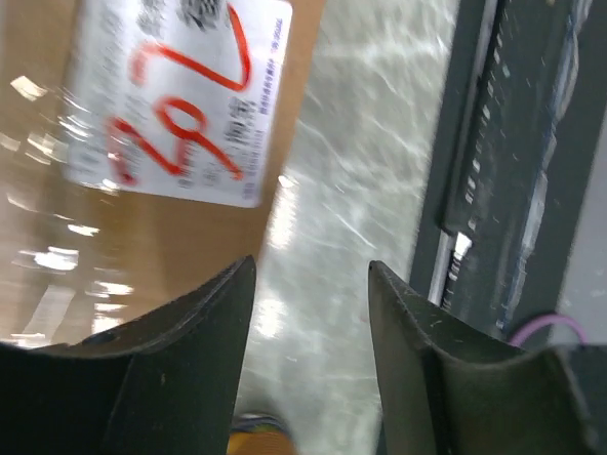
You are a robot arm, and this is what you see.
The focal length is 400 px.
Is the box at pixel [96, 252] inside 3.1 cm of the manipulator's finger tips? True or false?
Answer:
false
